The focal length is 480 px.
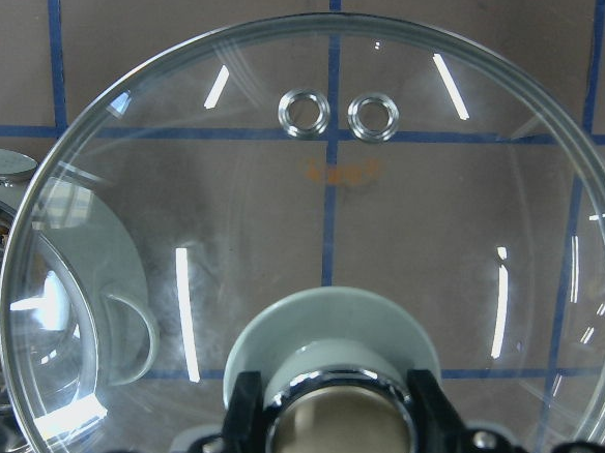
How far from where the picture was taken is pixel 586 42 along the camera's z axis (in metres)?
0.424

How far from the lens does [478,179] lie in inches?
17.58

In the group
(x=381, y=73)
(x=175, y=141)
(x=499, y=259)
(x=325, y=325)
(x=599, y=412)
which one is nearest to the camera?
(x=325, y=325)

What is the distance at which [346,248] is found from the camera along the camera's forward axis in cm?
45.7

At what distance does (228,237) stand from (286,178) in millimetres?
78

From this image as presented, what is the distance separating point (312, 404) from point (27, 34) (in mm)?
426

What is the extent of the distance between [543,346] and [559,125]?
37.1 cm

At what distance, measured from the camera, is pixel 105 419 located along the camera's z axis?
356 mm

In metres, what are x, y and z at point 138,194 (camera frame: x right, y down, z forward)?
(-0.146, -0.028, 0.425)

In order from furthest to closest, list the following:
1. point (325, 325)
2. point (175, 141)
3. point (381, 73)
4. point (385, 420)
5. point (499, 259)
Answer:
1. point (499, 259)
2. point (175, 141)
3. point (381, 73)
4. point (325, 325)
5. point (385, 420)

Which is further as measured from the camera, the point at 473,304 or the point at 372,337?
the point at 473,304

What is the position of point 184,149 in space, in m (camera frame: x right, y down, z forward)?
(-0.107, -0.070, 0.434)

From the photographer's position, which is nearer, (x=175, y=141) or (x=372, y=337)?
(x=372, y=337)

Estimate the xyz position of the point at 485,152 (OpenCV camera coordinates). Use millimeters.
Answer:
(169, -69, 442)

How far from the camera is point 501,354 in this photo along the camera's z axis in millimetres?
486

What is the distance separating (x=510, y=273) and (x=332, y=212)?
185 millimetres

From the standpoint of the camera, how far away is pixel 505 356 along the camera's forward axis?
486 mm

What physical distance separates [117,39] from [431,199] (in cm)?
31.5

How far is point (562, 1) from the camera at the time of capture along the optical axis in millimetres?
416

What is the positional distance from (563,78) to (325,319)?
396 millimetres

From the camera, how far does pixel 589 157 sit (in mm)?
186

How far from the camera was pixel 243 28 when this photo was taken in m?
0.172

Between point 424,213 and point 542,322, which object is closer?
point 424,213
